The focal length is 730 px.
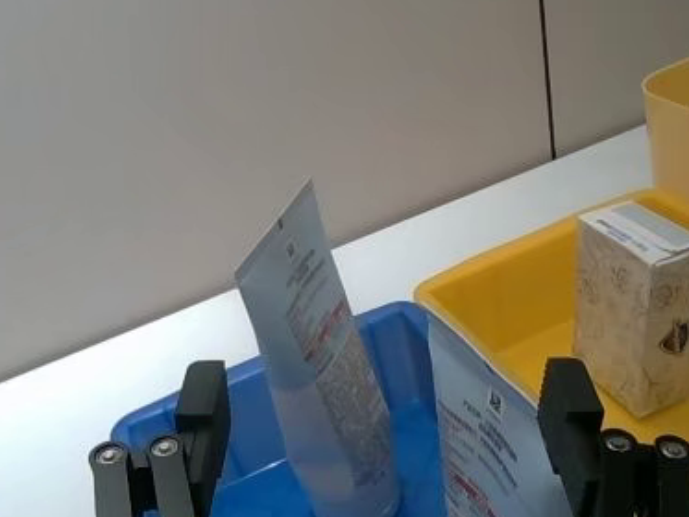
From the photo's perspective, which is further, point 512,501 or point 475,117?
point 475,117

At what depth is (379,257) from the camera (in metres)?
0.56

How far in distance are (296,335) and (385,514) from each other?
0.425ft

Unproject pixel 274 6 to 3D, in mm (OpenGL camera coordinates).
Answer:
(-45, 162, -479)

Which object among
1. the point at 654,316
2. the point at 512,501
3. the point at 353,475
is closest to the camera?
the point at 512,501

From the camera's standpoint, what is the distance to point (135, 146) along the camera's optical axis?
1.578 ft

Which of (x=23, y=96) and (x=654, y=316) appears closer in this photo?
(x=654, y=316)

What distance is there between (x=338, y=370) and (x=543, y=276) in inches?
7.85

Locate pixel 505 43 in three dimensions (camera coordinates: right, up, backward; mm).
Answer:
(126, 167, -573)

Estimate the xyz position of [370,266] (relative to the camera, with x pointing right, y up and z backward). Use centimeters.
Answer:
(2.0, -0.7, -55.4)

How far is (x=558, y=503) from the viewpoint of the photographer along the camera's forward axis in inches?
7.01

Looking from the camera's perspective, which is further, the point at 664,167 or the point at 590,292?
the point at 664,167

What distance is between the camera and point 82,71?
1.460ft

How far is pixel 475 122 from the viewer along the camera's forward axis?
598 millimetres

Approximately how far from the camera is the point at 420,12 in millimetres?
528

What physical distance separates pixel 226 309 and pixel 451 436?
0.34 meters

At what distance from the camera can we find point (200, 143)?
0.50 meters

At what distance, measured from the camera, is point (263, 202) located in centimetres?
54.4

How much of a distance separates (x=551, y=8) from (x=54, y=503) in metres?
0.50

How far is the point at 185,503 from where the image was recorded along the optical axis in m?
0.14

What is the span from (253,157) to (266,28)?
8.9 cm

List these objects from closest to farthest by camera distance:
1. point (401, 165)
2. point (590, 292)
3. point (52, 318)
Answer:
point (590, 292), point (52, 318), point (401, 165)

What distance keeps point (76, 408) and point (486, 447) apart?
35.5cm
